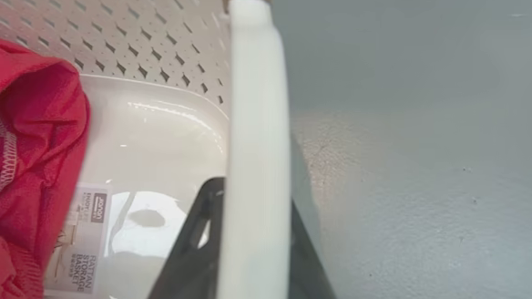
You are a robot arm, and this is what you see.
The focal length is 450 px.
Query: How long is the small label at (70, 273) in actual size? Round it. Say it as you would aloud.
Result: five centimetres
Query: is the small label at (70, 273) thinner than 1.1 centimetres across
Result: no
